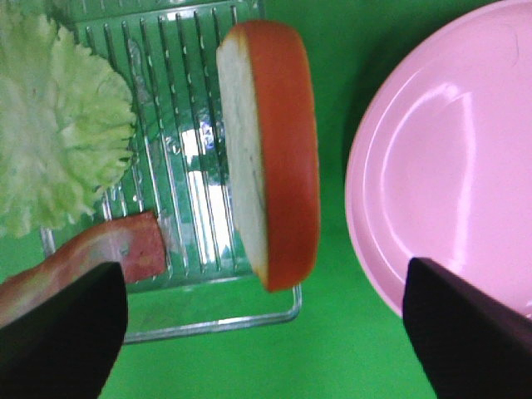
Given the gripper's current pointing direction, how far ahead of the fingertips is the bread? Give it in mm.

19 mm

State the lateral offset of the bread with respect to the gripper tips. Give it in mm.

right 3 mm

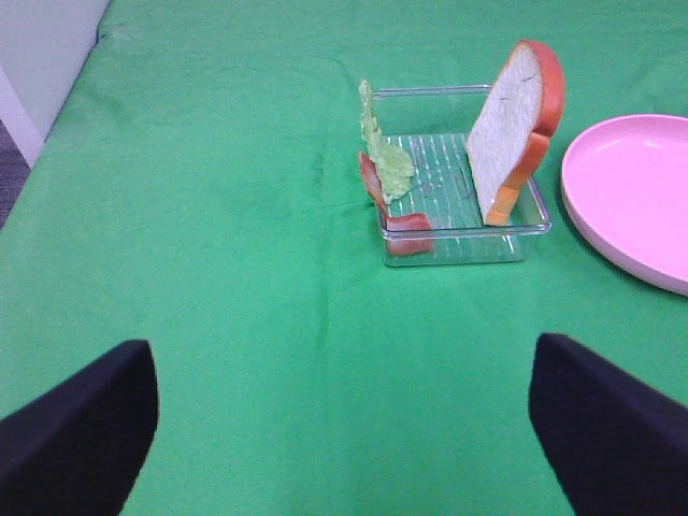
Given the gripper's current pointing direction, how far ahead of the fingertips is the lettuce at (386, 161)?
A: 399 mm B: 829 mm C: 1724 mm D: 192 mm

A

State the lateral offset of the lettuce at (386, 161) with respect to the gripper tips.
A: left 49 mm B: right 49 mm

B

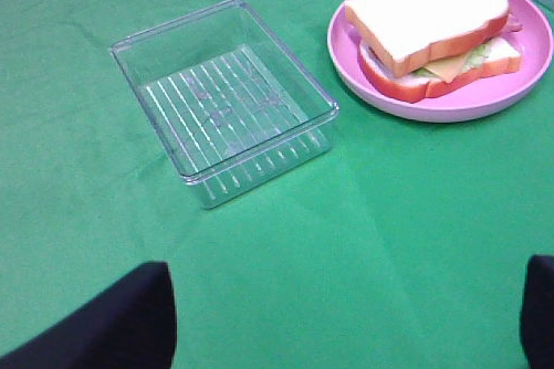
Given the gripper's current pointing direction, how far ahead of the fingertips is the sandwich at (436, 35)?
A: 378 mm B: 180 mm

A

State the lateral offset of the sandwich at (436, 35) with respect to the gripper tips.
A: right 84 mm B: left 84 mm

A

